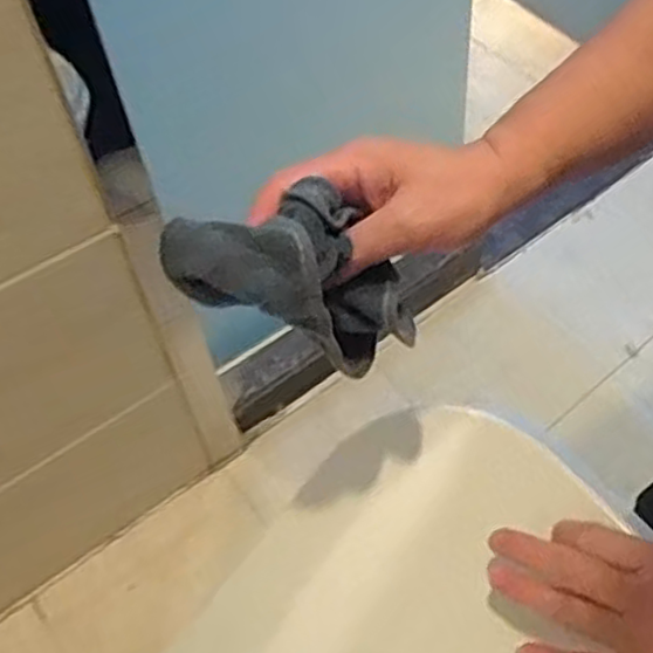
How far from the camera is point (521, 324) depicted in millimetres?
1414

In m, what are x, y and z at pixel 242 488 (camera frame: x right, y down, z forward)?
(-0.122, 0.241, 1.292)

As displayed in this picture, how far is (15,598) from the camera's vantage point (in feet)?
4.02

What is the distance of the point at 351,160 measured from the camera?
1.287 ft

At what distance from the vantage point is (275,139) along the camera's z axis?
1.40 meters

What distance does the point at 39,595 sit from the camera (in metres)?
1.23

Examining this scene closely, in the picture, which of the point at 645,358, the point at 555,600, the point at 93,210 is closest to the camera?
the point at 555,600

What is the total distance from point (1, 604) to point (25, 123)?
744 mm

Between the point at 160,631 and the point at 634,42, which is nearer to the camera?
the point at 634,42

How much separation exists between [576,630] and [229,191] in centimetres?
110.4

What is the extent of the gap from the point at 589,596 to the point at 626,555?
29 millimetres

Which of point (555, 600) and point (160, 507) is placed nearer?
point (555, 600)

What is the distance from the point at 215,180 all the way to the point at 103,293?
507 millimetres

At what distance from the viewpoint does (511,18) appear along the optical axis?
176.6cm

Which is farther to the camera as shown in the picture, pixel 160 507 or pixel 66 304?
pixel 160 507

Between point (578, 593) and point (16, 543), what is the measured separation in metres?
0.90

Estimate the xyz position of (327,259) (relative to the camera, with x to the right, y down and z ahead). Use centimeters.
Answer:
(0.1, -3.2, 37.2)

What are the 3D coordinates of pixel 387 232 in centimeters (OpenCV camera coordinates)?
(3.0, -4.5, 38.2)

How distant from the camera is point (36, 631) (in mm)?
1195

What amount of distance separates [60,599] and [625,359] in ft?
3.12

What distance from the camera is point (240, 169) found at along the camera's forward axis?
4.604ft

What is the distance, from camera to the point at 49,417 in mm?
1017

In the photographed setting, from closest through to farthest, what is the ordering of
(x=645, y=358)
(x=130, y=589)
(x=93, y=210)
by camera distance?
(x=93, y=210)
(x=130, y=589)
(x=645, y=358)
